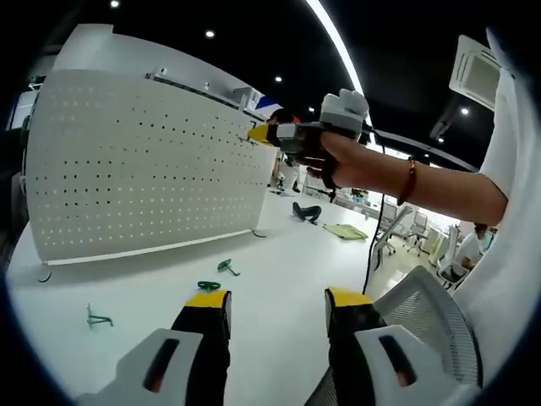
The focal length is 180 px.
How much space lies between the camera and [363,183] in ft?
0.69

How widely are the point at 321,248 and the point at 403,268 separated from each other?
124.19 inches

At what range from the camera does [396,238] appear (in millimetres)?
4694

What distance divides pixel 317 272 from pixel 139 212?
474mm

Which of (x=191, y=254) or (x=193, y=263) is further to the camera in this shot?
(x=191, y=254)

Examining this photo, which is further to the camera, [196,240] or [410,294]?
[196,240]

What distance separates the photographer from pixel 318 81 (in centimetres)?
289.0

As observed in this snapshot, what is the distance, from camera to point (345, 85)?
2659 mm

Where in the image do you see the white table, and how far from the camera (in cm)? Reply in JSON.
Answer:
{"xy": [270, 279], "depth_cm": 39.4}

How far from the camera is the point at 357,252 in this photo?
68.8 cm

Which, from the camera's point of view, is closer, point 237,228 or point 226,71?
point 237,228

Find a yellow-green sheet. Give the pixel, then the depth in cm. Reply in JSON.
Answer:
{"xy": [345, 230], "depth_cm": 94.0}

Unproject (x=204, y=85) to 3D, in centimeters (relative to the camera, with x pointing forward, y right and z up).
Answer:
(188.5, -96.1, 165.5)

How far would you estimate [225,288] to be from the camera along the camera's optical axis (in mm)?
322

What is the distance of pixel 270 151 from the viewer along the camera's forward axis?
22.94 inches

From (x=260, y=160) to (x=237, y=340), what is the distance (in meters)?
0.50

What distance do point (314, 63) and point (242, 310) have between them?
3.44 metres

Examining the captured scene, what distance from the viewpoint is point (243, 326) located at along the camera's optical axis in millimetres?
241

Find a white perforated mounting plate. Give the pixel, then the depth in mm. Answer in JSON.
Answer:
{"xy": [144, 161], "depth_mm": 277}

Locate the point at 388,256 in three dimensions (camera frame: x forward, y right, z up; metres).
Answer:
(3.054, 2.350, -1.017)
